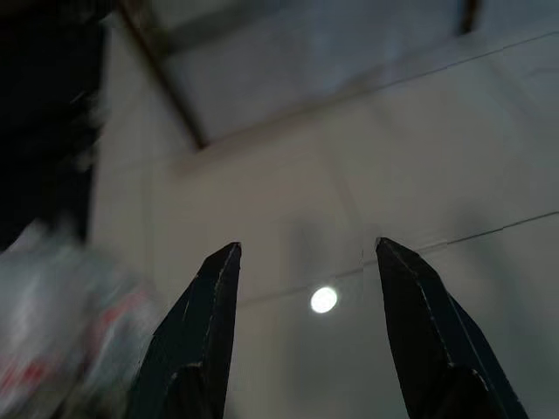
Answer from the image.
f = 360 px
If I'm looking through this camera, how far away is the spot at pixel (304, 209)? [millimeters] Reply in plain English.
The distance between the camera and the spot at pixel (304, 209) comes out to 857 millimetres.
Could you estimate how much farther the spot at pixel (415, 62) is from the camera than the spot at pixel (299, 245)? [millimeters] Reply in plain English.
Compared with the spot at pixel (299, 245), the spot at pixel (415, 62) is farther from the lens by 211 millimetres.
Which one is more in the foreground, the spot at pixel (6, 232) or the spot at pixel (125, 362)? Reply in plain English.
Comparing the spot at pixel (6, 232) with the spot at pixel (125, 362), the nearer to the camera is the spot at pixel (125, 362).
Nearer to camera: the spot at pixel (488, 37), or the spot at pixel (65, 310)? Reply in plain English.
Out of the spot at pixel (488, 37) and the spot at pixel (65, 310), closest to the camera is the spot at pixel (65, 310).
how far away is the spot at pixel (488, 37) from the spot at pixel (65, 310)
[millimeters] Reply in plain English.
Between the spot at pixel (65, 310) and the spot at pixel (488, 37), the distance is 1292 millimetres.
